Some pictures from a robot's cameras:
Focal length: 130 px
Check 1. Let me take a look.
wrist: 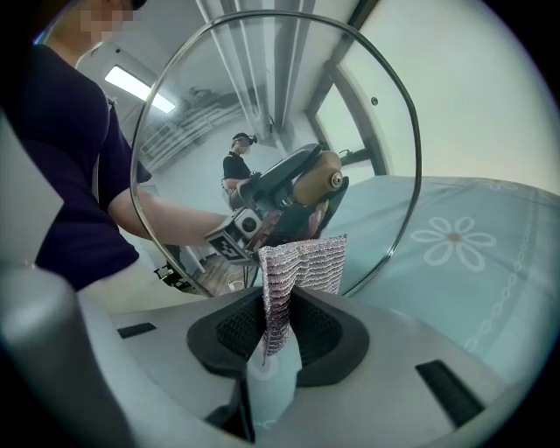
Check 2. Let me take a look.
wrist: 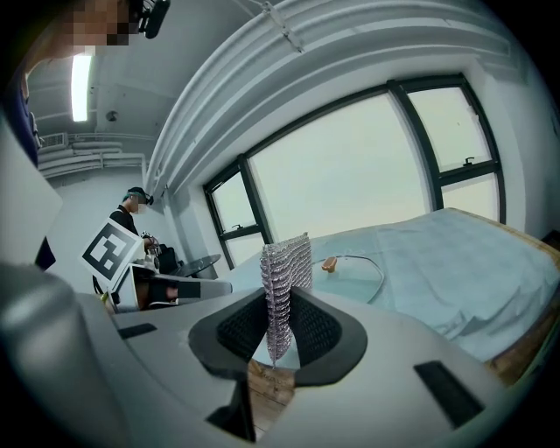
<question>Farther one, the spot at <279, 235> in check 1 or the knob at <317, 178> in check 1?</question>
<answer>The spot at <279, 235> in check 1 is the farther one.</answer>
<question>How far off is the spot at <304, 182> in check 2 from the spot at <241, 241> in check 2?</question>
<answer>Looks like 125.6 centimetres.</answer>
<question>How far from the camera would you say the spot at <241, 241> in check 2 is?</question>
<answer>It's about 192.8 centimetres away.</answer>
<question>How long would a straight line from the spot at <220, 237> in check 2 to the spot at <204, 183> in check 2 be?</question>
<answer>I'd say 93.2 centimetres.</answer>
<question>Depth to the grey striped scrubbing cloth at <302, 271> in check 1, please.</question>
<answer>10.7 centimetres from the camera.</answer>
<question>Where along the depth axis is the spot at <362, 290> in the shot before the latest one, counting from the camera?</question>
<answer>Somewhere near 15.5 centimetres.</answer>
